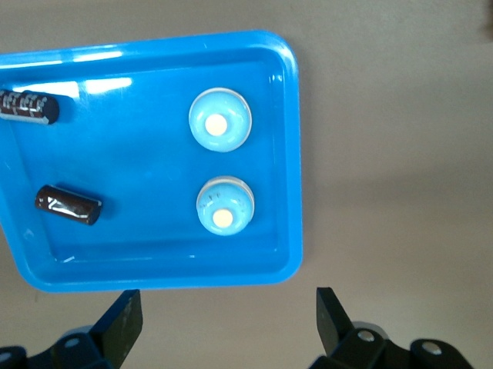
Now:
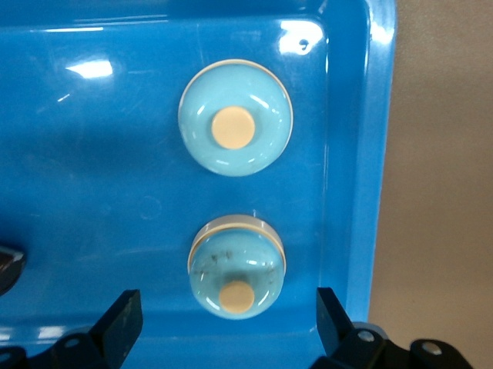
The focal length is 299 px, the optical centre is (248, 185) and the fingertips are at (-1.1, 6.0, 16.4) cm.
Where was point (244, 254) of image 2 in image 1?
[227, 195]
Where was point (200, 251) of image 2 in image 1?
[203, 194]
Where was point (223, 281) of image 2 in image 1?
[215, 210]
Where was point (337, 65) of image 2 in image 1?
[274, 89]
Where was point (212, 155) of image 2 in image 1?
[207, 140]
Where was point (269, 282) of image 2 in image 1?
[242, 210]
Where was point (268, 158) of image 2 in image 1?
[237, 141]
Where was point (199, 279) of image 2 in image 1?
[202, 210]
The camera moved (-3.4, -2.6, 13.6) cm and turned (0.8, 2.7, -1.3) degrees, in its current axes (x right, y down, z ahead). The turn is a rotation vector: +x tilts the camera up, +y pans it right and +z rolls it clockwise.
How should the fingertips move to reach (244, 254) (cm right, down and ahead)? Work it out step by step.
In image 1: (227, 195)
Lens distortion: small
Without the rotation = (227, 195) rotated by (-0.8, -2.7, 1.3) degrees = (212, 199)
Shift in y = 199 - 254 = -55 px
Pixels from centre = 199 - 185 = 14 px
Depth = (focal length * move down - pixels from centre * move ahead) / shift = (299 * (-2.6) - 14 * 13.6) / (-55) = (-777.4 - 190.4) / (-55) = -967.8 / (-55) = 17.6 cm
Right of the camera = (x - centre x) * depth / focal length = (244 - 248) * 17.6 / 299 = -0.2 cm
Down from the camera = (y - centre y) * depth / focal length = (254 - 185) * 17.6 / 299 = 4.1 cm
Offset = (right, down, depth) - fingertips = (-0.2, 4.1, 17.6) - (-1.1, 6.0, 16.4) = (0.9, -1.9, 1.2) cm
Is that point where the fingertips would close? maybe
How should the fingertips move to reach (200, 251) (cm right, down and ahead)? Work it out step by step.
In image 1: (203, 194)
Lens distortion: small
Without the rotation = (203, 194) rotated by (-0.8, -2.7, 1.3) degrees = (188, 197)
Shift in y = 197 - 251 = -54 px
Pixels from centre = 197 - 185 = 12 px
Depth = (focal length * move down - pixels from centre * move ahead) / shift = (299 * (-2.6) - 12 * 13.6) / (-54) = (-777.4 - 163.2) / (-54) = -940.6 / (-54) = 17.4 cm
Right of the camera = (x - centre x) * depth / focal length = (200 - 248) * 17.4 / 299 = -2.8 cm
Down from the camera = (y - centre y) * depth / focal length = (251 - 185) * 17.4 / 299 = 3.8 cm
Offset = (right, down, depth) - fingertips = (-2.8, 3.8, 17.4) - (-1.1, 6.0, 16.4) = (-1.7, -2.2, 1.0) cm
Is that point where the fingertips would close? no
